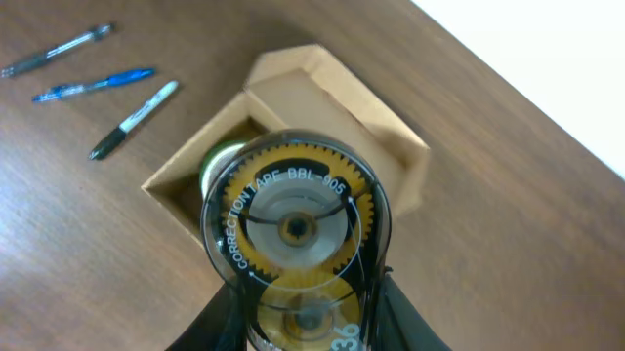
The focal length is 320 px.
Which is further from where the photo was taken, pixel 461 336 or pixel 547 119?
pixel 547 119

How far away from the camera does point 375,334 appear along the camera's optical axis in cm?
7.8

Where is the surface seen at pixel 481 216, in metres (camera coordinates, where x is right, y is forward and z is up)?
(0.238, 0.435, -0.059)

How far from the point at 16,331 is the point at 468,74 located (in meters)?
0.656

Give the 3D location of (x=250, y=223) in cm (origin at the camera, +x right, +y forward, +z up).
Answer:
(-1.6, 8.4, -1.3)

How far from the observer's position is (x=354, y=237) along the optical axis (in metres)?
0.083

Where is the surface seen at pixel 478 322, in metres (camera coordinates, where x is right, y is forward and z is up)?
(0.221, 0.412, -0.195)

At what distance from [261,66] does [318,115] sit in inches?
3.69

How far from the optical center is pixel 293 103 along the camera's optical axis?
369mm

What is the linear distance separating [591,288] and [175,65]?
64.6 centimetres

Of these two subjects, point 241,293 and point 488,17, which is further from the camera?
point 488,17

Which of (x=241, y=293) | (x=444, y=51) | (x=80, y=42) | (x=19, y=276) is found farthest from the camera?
(x=444, y=51)

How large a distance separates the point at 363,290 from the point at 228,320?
0.116ft

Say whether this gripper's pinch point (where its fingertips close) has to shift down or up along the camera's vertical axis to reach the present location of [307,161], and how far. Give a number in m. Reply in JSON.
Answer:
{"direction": "up", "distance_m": 0.038}

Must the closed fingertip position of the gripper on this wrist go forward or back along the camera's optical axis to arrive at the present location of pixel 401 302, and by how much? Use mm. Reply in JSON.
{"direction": "back", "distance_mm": 20}

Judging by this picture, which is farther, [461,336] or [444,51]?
[444,51]

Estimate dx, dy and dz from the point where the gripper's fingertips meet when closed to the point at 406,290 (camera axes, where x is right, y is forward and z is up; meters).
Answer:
(0.125, 0.313, -0.115)

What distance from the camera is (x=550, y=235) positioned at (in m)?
0.444

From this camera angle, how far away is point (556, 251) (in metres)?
0.441

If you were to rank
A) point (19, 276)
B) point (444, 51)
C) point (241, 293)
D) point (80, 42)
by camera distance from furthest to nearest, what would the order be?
point (444, 51) > point (80, 42) > point (19, 276) > point (241, 293)

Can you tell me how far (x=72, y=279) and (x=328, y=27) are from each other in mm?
456

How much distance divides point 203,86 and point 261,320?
38.7 centimetres

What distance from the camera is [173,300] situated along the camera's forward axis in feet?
1.223

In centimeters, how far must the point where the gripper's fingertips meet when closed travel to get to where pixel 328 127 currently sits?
31.8

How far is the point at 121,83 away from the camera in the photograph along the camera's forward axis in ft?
1.318

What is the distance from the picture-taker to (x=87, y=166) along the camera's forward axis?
0.383 metres

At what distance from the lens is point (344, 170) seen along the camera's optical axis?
8.4 cm
